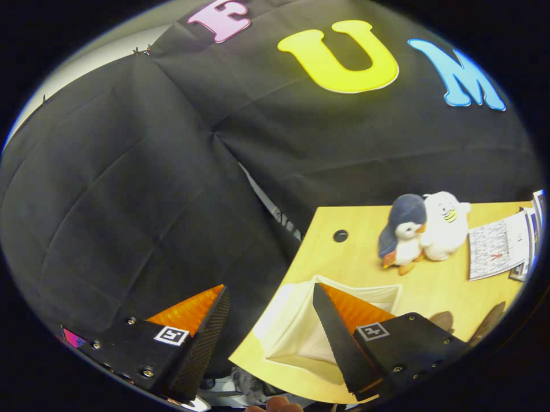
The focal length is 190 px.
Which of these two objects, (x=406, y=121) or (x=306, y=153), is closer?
(x=406, y=121)

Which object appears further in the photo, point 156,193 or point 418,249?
point 156,193

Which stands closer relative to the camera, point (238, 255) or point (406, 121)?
point (406, 121)

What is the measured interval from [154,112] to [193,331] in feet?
2.859

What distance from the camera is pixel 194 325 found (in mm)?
77

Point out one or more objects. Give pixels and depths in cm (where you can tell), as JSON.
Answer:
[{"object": "white plush", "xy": [444, 226]}, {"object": "penguin plush", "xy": [405, 234], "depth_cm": 33.4}, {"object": "shoes", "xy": [490, 320]}, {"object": "pale fabric storage box", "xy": [293, 328], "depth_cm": 31.4}]

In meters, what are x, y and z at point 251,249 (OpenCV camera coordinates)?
(-0.119, 0.256, 0.942)

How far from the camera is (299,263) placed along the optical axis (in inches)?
25.06

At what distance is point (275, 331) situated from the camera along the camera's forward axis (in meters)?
0.457

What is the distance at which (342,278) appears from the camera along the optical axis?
0.501m

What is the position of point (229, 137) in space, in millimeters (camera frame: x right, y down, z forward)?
(-205, -363, 788)

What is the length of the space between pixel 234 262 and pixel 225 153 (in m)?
0.612

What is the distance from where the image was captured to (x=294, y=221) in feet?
3.776

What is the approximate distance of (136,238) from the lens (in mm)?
571

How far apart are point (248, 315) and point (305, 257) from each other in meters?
0.646

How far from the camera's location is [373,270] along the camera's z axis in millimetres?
466

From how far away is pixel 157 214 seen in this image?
638mm

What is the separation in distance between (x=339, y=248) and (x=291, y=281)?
0.209 meters
